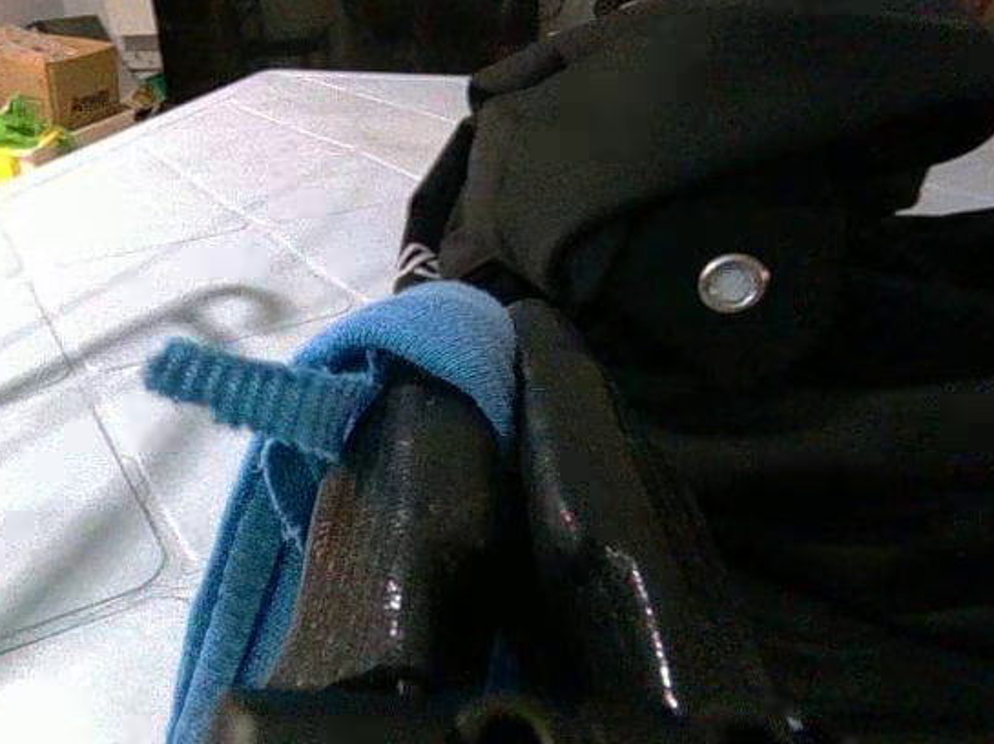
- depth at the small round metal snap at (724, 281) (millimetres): 152
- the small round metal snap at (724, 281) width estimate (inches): 0.5
